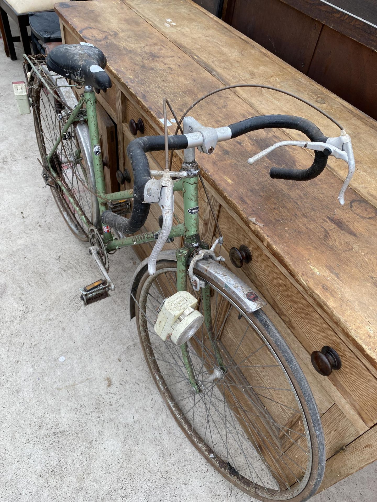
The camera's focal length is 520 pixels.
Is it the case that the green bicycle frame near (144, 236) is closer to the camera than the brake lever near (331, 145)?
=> Nope
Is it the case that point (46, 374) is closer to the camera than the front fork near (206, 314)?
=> Nope
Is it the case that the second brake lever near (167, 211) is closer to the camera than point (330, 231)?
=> Yep
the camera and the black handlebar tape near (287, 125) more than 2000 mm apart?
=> Nope
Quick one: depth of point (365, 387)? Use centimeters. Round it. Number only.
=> 88
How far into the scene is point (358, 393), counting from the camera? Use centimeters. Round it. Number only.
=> 90
